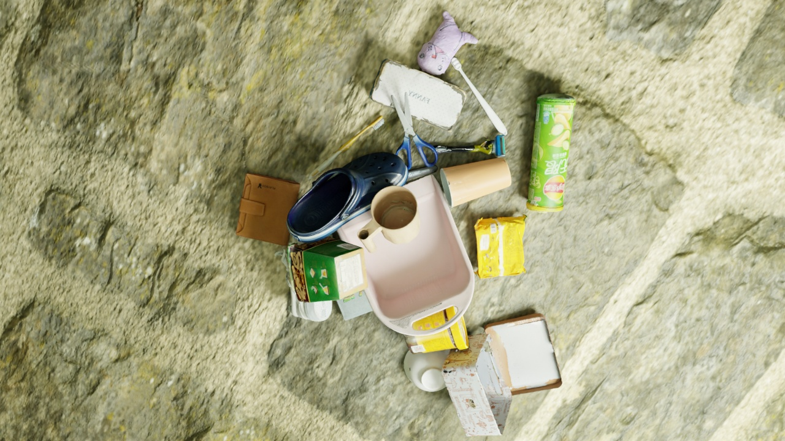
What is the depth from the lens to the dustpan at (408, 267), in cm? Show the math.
Edges: (405, 184), (465, 313)
Real span across the line of sight ≈ 26.8 cm
Span in the image = √((465 − 405)² + (313 − 184)²) = 142 px
Focal length ≈ 560 px
Depth = focal length × real span / span in the image = 560 × 26.8 / 142 = 105.7 cm
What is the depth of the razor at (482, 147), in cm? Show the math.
Edges: (434, 147), (505, 147)
Real span across the line of sight ≈ 13.8 cm
Span in the image = 505 − 434 = 71 px
Depth = focal length × real span / span in the image = 560 × 13.8 / 71 = 108.8 cm
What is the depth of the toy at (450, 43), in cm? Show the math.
Edges: (458, 27), (420, 68)
Real span across the line of sight ≈ 10.3 cm
Span in the image = √((458 − 420)² + (68 − 27)²) = 56 px
Depth = focal length × real span / span in the image = 560 × 10.3 / 56 = 103.0 cm
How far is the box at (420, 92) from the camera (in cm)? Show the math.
Edges: (375, 78), (461, 111)
Real span across the line of sight ≈ 17.0 cm
Span in the image = √((461 − 375)² + (111 − 78)²) = 92 px
Depth = focal length × real span / span in the image = 560 × 17.0 / 92 = 103.5 cm
